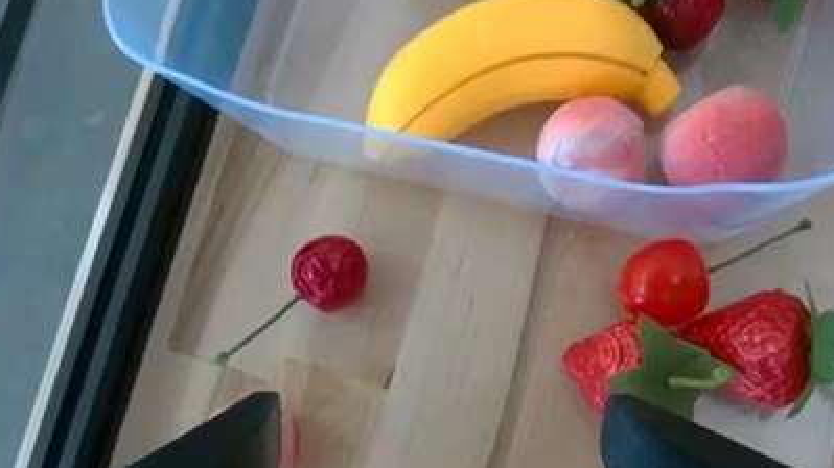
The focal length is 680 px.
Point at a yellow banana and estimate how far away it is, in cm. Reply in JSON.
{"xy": [523, 59], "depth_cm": 20.0}
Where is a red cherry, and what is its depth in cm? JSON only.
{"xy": [329, 274], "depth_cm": 21.8}
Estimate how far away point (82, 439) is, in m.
0.237
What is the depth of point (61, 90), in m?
1.302
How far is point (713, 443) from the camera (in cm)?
8.4
